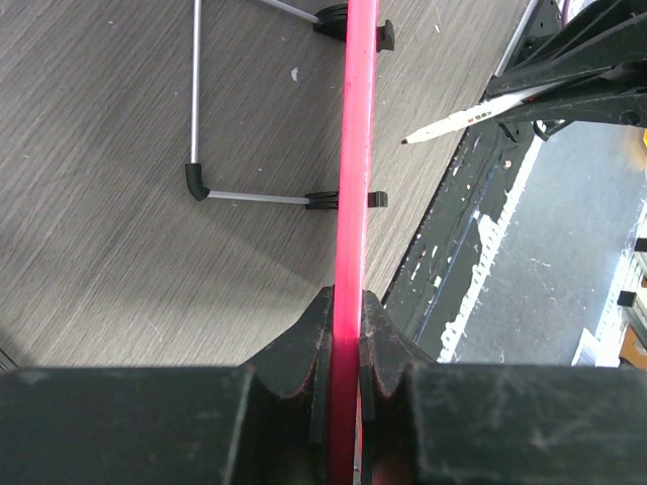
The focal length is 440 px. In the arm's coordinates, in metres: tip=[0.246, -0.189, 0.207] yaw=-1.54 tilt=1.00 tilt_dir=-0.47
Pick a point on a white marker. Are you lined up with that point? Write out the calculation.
White marker: at (489, 108)
Going straight down, the gripper lands at: (179, 260)
Offset right in the picture ≈ 0.136 m
Offset up in the picture ≈ 0.095 m
Picture right, in the arm's axes = (cos(yaw), sin(yaw)) = (cos(-1.54), sin(-1.54)) = (0.031, -1.000)
Picture up, in the arm's axes = (-sin(yaw), cos(yaw)) = (1.000, 0.031)
Move = offset right * picture right + offset up * picture up = 0.136 * (0.031, -1.000) + 0.095 * (1.000, 0.031) = (0.099, -0.133) m
Goal = tip + move = (0.246, -0.189) + (0.099, -0.133) = (0.345, -0.322) m
Length of the move = sqrt(0.099^2 + (-0.133)^2) = 0.166 m
Lined up (within 0.02 m)? 0.166 >= 0.02, so no
